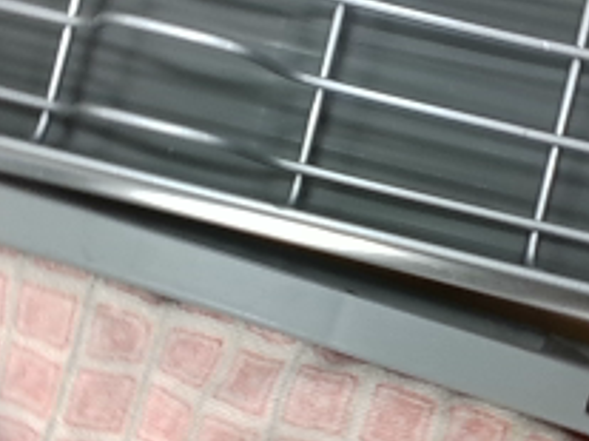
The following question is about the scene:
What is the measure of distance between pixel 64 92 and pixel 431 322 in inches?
6.95

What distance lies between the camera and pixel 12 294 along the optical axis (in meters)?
0.257

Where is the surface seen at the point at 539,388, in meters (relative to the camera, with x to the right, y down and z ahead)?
(0.064, 0.044, 0.226)

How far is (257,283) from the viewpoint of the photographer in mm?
233

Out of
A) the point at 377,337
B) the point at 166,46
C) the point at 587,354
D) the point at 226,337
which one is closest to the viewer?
the point at 377,337

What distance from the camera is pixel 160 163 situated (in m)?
0.328

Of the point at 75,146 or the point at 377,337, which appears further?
the point at 75,146

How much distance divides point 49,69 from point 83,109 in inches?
0.86

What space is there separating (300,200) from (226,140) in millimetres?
48

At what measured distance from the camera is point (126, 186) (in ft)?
0.775

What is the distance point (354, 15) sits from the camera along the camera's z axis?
318 millimetres

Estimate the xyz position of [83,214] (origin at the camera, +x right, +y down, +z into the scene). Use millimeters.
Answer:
(-56, -2, 238)

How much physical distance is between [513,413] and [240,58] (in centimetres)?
16.2

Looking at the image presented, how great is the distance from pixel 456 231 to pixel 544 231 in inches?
1.23

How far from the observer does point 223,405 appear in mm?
254

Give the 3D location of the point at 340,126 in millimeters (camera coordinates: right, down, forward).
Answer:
(17, -35, 318)

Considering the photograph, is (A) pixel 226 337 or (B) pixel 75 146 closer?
(A) pixel 226 337

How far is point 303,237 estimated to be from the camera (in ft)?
0.758

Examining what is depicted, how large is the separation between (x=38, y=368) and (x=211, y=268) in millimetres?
67

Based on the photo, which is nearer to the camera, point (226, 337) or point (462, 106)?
point (226, 337)

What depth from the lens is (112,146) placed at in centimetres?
33.0

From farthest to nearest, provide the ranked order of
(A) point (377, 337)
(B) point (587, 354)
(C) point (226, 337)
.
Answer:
(B) point (587, 354), (C) point (226, 337), (A) point (377, 337)

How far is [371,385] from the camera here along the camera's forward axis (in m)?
0.248
